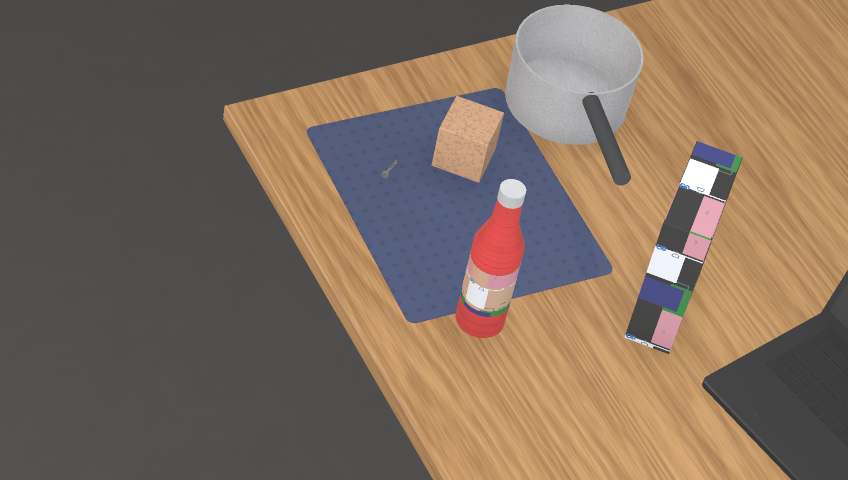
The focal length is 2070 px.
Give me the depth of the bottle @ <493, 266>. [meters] 2.38 meters
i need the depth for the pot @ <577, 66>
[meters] 2.82 meters
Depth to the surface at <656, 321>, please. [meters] 2.47 meters
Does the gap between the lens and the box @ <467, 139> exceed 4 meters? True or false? false
